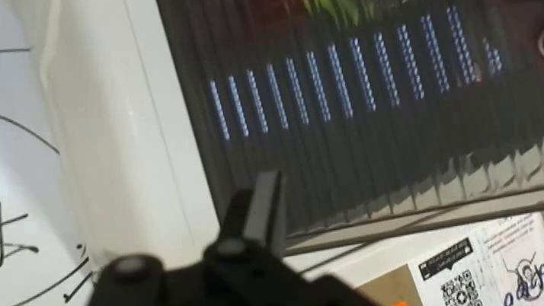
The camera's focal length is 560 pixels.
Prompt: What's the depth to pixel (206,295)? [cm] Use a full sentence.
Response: Pixel (206,295) lies at roughly 11.3 cm from the camera.

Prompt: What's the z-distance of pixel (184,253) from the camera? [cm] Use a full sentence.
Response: Relative to the camera, pixel (184,253) sits at a depth of 29.1 cm.

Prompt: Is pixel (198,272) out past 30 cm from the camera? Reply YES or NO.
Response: NO

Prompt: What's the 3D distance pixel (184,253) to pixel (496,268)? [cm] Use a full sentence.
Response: distance from pixel (184,253) to pixel (496,268) is roughly 31.4 cm

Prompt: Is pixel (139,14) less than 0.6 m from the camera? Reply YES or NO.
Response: YES

